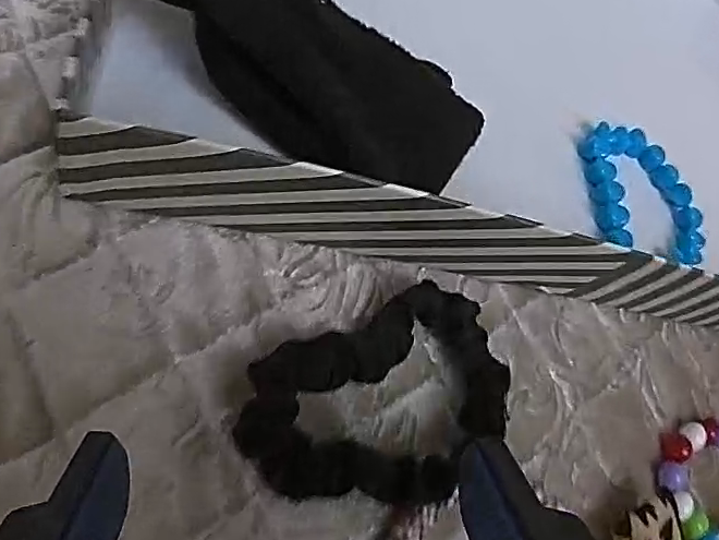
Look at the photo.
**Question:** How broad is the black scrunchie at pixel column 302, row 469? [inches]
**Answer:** roughly 1.7 in

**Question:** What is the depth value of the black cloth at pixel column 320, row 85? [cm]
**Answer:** 15.2 cm or so.

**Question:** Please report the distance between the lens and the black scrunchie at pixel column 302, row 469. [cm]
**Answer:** Somewhere near 14.4 cm.

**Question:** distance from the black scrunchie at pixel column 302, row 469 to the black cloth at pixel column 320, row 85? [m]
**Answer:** Roughly 0.087 m.

